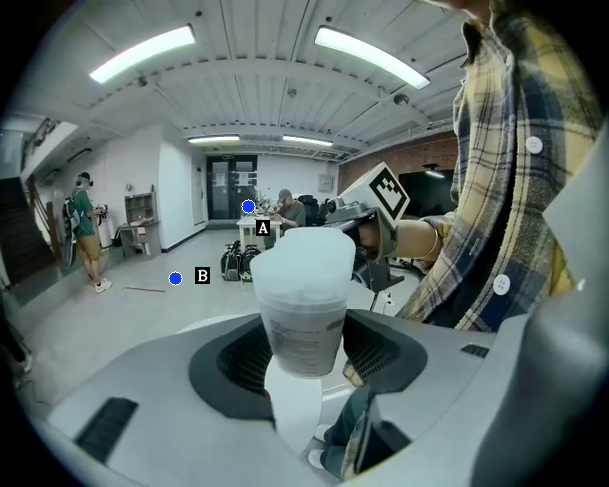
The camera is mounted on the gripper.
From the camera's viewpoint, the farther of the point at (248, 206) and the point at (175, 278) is the point at (248, 206).
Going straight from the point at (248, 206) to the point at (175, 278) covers 1.64 m.
